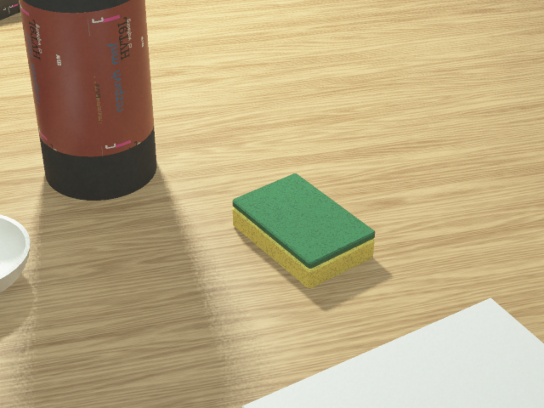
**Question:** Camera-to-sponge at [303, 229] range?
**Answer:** ~70.9 centimetres

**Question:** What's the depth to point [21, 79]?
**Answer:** ~92.9 centimetres

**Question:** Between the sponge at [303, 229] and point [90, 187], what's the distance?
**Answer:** ~17.3 centimetres

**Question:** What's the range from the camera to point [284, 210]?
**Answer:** ~72.7 centimetres

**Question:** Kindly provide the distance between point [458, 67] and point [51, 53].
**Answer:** ~40.8 centimetres

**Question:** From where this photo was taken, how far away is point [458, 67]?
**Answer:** ~95.2 centimetres

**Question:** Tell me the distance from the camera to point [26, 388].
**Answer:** ~61.9 centimetres

